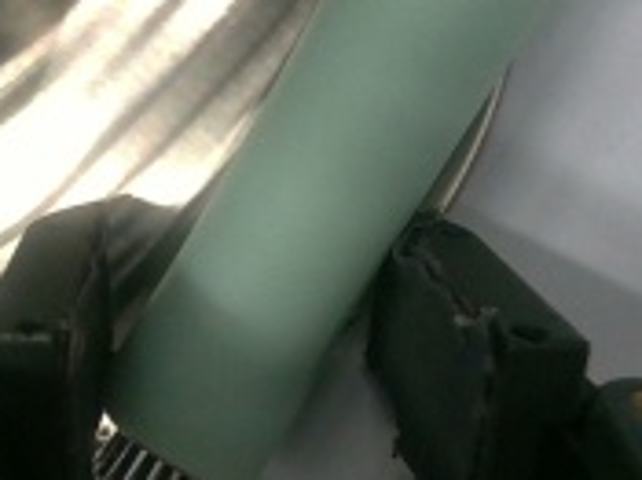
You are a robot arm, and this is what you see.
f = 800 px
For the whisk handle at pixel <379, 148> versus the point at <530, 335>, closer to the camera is the point at <530, 335>.
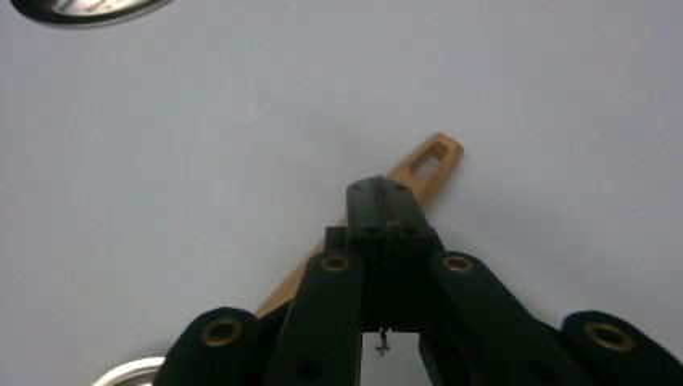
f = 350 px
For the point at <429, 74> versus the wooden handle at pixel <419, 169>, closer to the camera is the wooden handle at pixel <419, 169>.
